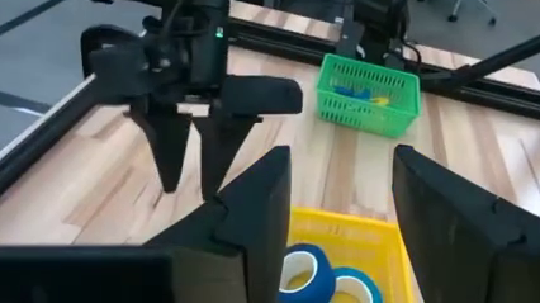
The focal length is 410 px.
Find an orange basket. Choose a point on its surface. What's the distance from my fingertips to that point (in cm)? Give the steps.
Where the fingertips would meet: at (344, 163), depth: about 11.0 cm
Orange basket: at (359, 241), depth: about 41.2 cm
Ahead = object depth - fingertip depth = 41.2 - 11.0 = 30.2 cm
Right of the fingertips: about 4.3 cm
Down from the fingertips: about 13.2 cm
Total distance = sqrt(ahead^2 + right^2 + down^2) = sqrt(30.2^2 + 4.3^2 + 13.2^2) = 33.2 cm
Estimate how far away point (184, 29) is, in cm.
29.4
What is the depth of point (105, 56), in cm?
28.5
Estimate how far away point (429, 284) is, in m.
0.08
